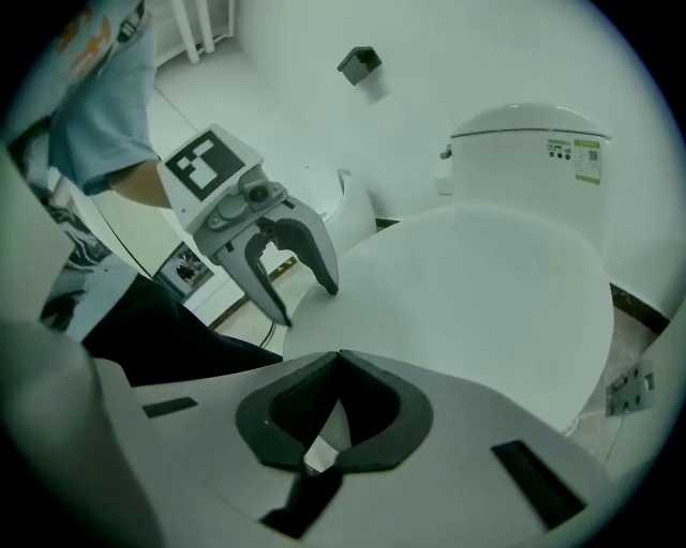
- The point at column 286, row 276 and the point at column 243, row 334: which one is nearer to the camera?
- the point at column 243, row 334
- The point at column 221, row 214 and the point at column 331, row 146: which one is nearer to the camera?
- the point at column 221, row 214
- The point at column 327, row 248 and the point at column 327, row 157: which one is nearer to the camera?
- the point at column 327, row 248
